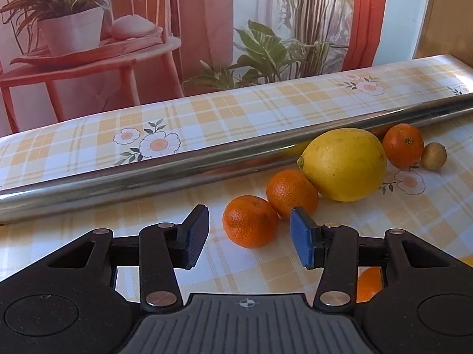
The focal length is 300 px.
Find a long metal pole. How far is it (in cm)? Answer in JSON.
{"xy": [151, 177], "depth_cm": 20.4}
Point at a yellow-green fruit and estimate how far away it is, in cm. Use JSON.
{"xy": [344, 162], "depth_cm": 18.9}
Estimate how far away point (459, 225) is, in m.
0.19
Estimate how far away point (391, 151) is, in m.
0.24
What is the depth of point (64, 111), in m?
0.57
